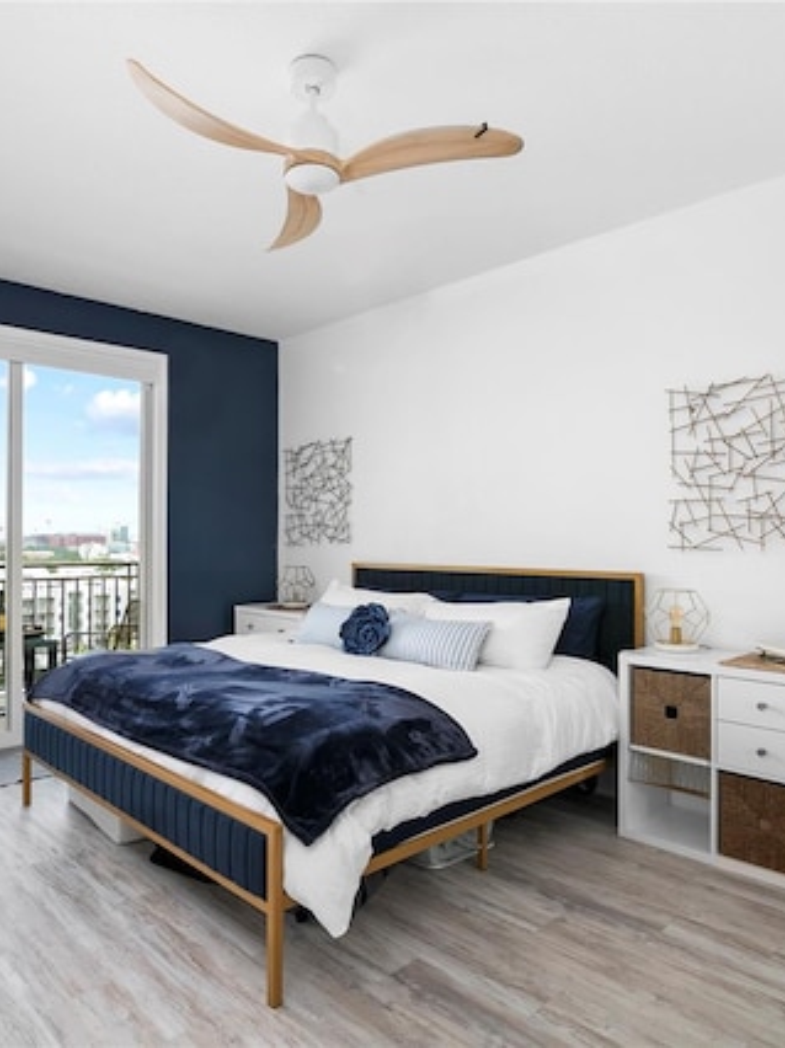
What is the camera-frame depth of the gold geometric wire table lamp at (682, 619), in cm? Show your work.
Edges: (678, 587), (678, 651)
Physical span across the view ≈ 29.0 cm
Span in pixels = 651 − 587 = 64 px
Focal length ≈ 780 px
Distance from the camera = focal length × physical span ÷ span in pixels = 780 × 29.0 ÷ 64 = 353.4 cm
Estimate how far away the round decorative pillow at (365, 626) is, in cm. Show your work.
Edges: (366, 604), (366, 656)
Physical span across the view ≈ 25.1 cm
Span in pixels = 656 − 604 = 52 px
Distance from the camera = focal length × physical span ÷ span in pixels = 780 × 25.1 ÷ 52 = 376.5 cm
